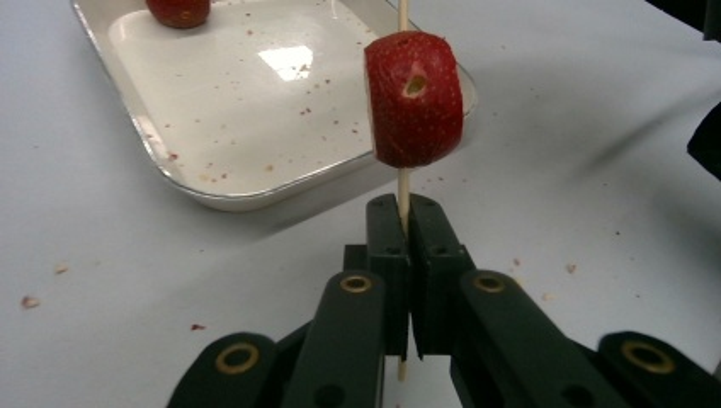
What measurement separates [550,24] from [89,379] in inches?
13.81

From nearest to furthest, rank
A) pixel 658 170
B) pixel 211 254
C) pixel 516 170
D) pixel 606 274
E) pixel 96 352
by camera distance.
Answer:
1. pixel 96 352
2. pixel 211 254
3. pixel 606 274
4. pixel 516 170
5. pixel 658 170

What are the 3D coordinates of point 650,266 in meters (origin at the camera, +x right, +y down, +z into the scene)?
(0.129, 0.028, 0.164)

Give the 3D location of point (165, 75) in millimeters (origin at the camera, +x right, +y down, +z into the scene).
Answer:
(-88, -58, 165)

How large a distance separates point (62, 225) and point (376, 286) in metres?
0.113

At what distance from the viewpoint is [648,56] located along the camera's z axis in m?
0.294

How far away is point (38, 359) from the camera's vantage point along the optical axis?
3.87 inches

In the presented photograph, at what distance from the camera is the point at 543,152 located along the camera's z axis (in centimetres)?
19.5

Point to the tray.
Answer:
[170, 167]

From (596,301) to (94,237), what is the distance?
18.6 centimetres

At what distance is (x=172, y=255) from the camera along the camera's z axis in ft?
0.399

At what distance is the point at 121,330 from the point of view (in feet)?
0.348

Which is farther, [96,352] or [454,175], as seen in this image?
[454,175]

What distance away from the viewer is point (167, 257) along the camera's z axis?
0.121 meters

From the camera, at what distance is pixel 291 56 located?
7.50 inches

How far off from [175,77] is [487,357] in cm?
17.0

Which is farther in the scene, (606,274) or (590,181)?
(590,181)

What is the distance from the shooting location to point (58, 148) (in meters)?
0.136
